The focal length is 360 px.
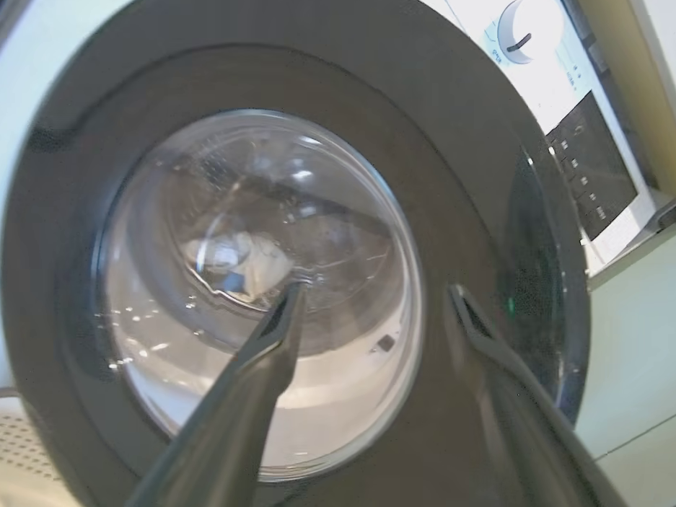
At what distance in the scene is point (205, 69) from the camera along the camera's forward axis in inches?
11.82

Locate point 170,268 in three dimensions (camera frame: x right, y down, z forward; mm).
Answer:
(-193, 17, 433)

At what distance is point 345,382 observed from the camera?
1.600 ft

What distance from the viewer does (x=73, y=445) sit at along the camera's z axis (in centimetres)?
33.0

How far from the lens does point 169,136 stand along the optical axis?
0.333 metres

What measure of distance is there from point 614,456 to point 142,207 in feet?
2.755

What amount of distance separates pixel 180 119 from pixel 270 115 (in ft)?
0.261

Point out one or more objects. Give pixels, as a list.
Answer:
- door (462, 173)

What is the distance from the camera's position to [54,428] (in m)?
0.333

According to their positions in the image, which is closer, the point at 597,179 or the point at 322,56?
the point at 322,56

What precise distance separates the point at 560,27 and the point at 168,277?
0.486m

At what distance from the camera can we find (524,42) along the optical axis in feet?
0.939

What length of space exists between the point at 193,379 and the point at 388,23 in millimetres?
455

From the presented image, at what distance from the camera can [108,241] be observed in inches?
14.65

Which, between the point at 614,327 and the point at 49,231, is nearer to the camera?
the point at 49,231

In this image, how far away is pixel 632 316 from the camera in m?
0.432

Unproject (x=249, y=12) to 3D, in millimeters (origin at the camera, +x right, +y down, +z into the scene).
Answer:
(-68, -187, 273)

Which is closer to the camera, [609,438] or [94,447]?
[94,447]
